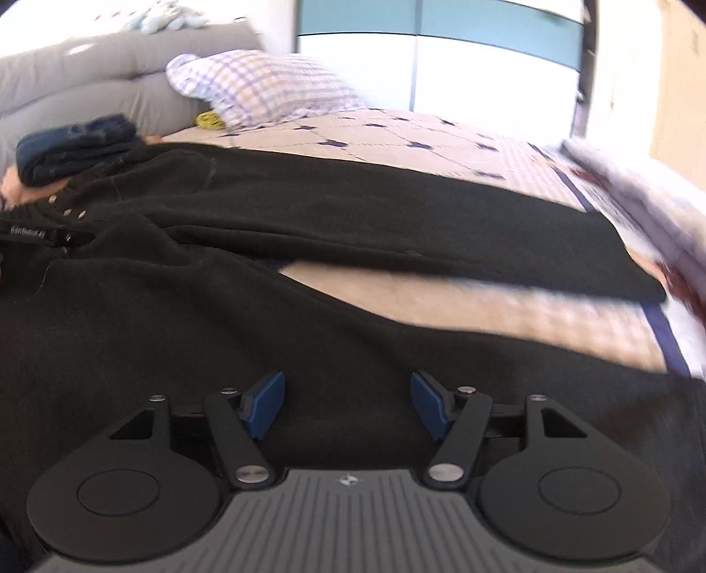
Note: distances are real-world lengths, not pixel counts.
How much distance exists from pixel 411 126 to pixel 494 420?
3.113ft

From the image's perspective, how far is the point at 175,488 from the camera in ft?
0.156

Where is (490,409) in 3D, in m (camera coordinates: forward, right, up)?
(0.081, 0.039, -0.030)

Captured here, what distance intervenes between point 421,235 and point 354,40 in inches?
69.63

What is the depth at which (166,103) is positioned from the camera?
71.3 centimetres

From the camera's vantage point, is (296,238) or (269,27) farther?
(269,27)

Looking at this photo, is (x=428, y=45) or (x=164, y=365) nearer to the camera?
(x=164, y=365)

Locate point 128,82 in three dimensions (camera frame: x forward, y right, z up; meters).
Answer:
(0.606, -0.615, 0.606)

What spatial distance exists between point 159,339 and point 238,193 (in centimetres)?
18.8

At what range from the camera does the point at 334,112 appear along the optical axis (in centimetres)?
104.9

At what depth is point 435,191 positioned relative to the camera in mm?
300

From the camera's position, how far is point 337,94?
1039 mm

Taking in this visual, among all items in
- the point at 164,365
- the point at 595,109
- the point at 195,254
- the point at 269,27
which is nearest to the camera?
the point at 164,365

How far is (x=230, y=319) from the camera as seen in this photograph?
0.491ft

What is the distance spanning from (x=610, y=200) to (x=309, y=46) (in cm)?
178.2

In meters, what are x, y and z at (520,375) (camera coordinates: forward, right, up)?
(0.129, 0.076, -0.034)

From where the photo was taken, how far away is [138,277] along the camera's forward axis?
0.550 ft

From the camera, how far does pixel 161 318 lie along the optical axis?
14.7 centimetres

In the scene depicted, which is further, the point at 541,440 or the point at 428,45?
the point at 428,45

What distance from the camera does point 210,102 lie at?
2.493 ft

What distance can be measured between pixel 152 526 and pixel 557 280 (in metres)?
0.256

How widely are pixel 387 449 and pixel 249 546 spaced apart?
0.258 ft

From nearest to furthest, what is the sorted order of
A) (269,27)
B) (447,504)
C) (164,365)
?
(447,504) < (164,365) < (269,27)
